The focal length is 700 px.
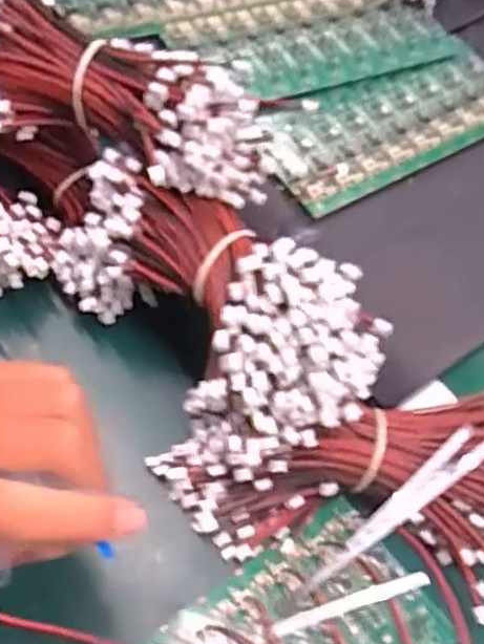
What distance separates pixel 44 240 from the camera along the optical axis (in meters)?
0.386

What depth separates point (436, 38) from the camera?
527 mm

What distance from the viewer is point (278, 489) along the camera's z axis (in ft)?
1.101

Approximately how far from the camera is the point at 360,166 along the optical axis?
445 millimetres

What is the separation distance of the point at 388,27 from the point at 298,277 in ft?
0.987

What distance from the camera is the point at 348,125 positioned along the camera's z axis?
1.530ft

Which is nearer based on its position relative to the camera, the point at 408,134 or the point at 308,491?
the point at 308,491

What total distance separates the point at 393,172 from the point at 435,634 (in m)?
0.270

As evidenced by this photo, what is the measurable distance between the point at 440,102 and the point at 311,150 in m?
0.106

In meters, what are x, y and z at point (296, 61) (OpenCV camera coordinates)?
(0.033, -0.164, 0.482)

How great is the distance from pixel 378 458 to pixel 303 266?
0.096 m

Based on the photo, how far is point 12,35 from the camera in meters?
0.342

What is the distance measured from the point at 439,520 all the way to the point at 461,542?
15mm

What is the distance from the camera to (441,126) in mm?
480

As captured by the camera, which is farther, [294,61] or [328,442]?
[294,61]

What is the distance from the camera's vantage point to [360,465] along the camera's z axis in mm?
323

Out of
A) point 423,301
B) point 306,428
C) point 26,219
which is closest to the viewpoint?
point 306,428

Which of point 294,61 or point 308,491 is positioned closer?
point 308,491

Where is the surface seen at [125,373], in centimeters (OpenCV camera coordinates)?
(-6.6, 3.0, 39.0)

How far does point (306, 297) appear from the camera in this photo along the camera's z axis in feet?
0.975

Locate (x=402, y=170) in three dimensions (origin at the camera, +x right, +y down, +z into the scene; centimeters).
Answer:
(9.7, -9.0, 45.5)

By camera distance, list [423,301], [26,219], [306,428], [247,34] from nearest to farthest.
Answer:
[306,428] → [26,219] → [423,301] → [247,34]

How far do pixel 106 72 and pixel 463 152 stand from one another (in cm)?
24.4
